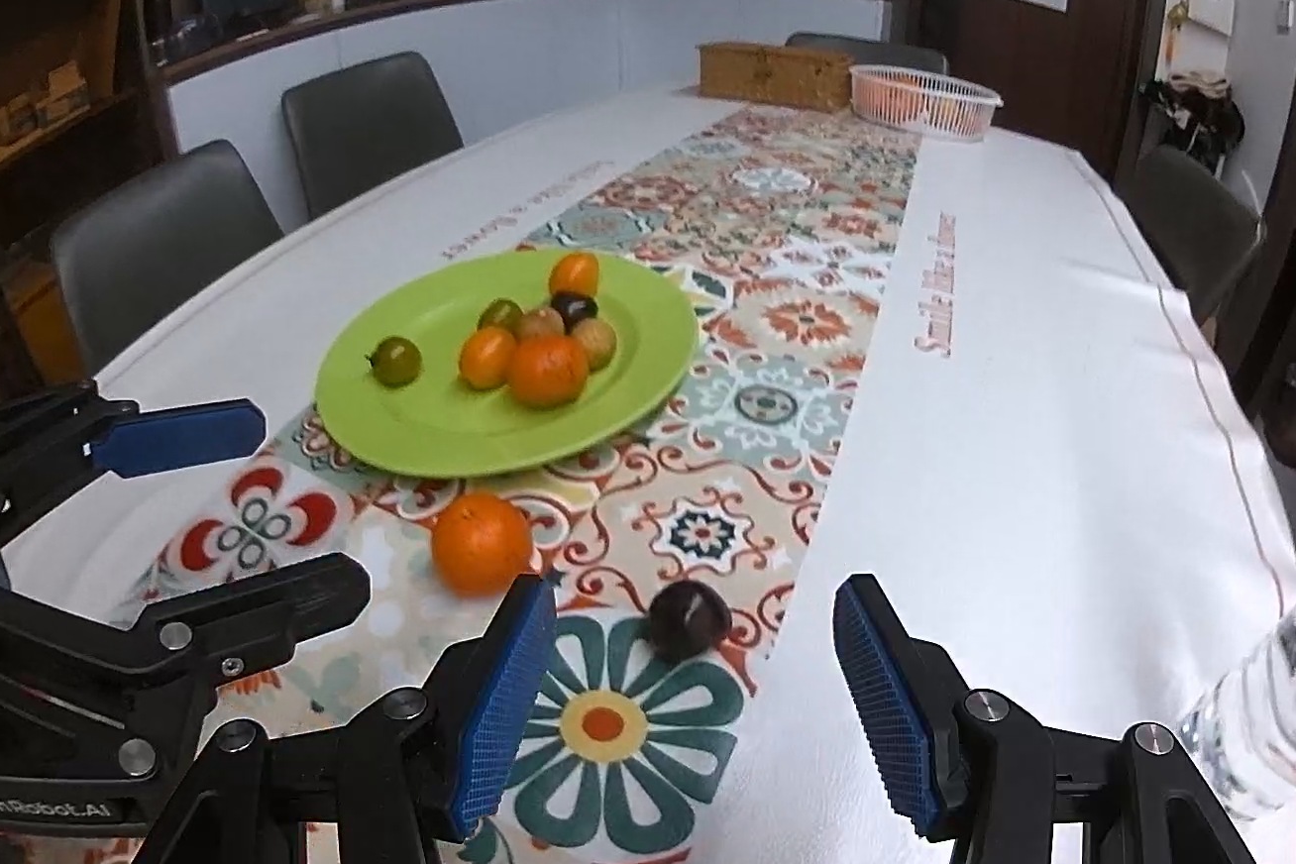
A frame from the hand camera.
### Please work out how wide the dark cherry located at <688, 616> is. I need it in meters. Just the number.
0.029

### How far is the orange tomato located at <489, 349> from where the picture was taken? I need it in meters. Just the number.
0.305

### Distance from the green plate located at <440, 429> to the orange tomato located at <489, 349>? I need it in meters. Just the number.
0.049

